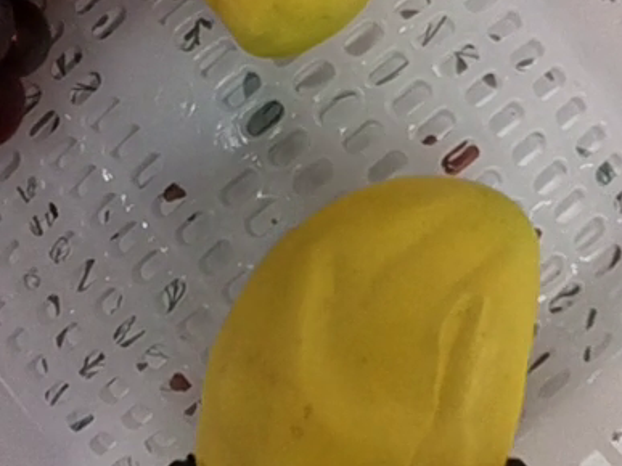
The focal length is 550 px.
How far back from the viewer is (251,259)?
0.452 feet

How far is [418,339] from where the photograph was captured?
75 millimetres

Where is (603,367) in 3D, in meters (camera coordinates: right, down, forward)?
(0.083, 0.039, 0.138)

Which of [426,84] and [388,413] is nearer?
[388,413]

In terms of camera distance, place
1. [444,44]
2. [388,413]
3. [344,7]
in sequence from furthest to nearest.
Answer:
[444,44] → [344,7] → [388,413]

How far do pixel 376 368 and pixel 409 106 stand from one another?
79 mm

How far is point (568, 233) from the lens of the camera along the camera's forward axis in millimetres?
135

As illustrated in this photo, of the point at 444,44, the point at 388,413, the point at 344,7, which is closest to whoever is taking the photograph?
the point at 388,413

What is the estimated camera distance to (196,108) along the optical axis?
13.4 centimetres

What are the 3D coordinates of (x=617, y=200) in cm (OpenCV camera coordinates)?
(8.4, -0.9, 13.5)

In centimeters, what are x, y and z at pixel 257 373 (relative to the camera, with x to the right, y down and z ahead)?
(-0.8, 2.1, 7.9)

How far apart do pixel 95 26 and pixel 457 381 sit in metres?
0.125

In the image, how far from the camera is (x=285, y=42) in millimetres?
107

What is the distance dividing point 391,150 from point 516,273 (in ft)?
0.199

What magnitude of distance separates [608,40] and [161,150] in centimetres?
12.6

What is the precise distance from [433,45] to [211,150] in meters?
0.062

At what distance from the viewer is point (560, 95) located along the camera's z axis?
133mm

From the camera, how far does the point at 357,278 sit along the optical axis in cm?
7.8

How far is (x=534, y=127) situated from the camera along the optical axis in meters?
0.133

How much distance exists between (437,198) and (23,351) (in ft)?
0.412

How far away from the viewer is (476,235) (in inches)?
3.18

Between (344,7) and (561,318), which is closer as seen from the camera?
(344,7)
